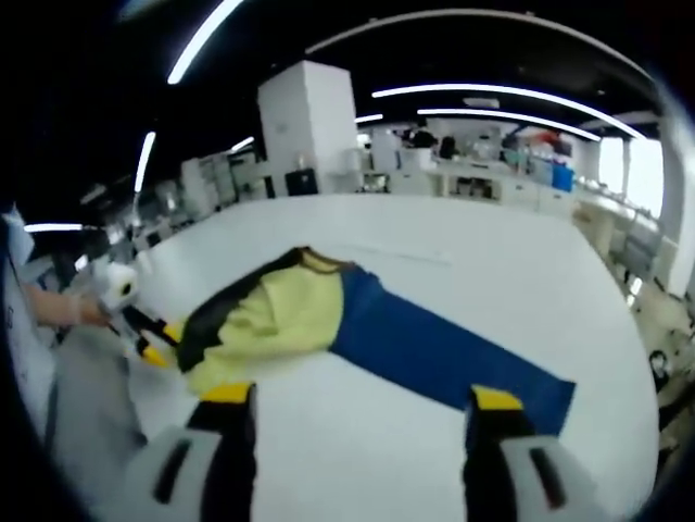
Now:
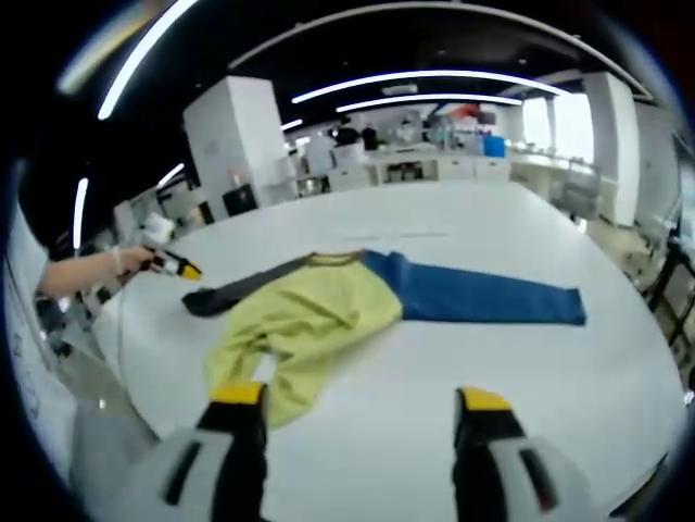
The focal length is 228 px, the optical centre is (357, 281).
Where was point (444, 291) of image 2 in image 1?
[392, 335]
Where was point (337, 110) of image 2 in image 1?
[418, 112]
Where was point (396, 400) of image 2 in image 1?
[267, 421]
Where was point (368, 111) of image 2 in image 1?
[449, 119]
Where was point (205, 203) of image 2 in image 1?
[269, 178]
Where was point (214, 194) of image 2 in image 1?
[278, 171]
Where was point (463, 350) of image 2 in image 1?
[358, 409]
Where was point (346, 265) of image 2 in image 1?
[326, 275]
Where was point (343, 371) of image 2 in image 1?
[251, 374]
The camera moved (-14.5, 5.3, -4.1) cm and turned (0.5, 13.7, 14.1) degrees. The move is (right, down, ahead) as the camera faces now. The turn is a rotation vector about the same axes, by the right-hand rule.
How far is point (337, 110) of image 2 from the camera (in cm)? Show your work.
Match in image 1: (418, 112)
Lens distortion: too large to triangulate
Estimated depth: about 495.4 cm
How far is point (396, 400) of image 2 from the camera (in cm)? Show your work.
Match in image 1: (267, 421)
Lens distortion: too large to triangulate
Estimated depth: about 21.8 cm
